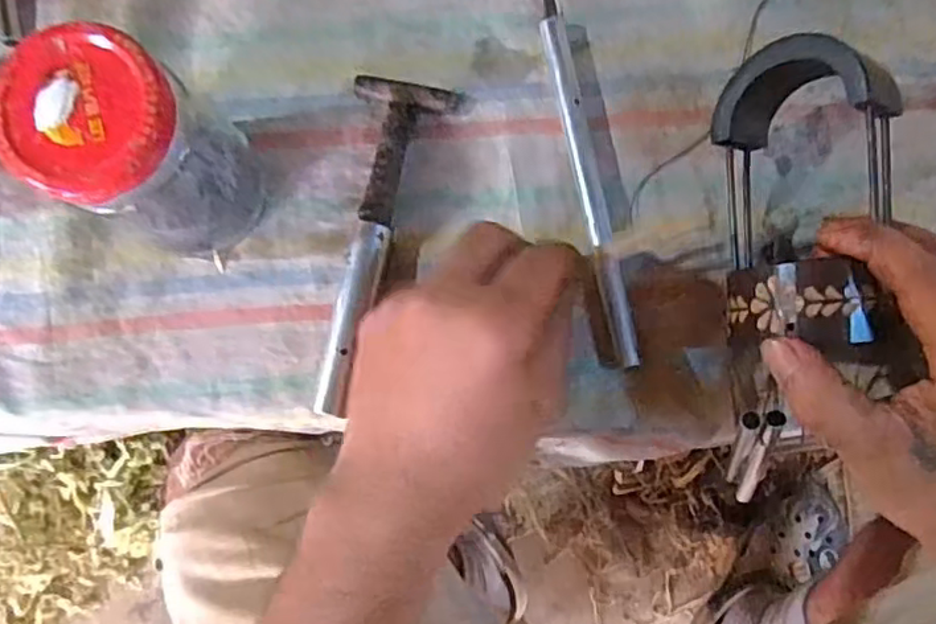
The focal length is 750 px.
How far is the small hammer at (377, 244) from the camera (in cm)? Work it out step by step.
Edges: (382, 77), (338, 416)
True size across the view ≈ 15.8 cm
Size in pixels = √((382 - 338)² + (416 - 77)²) = 342 px
Distance from the camera = focal length · true size / size in pixels = 750 · 15.8 / 342 = 34.6 cm
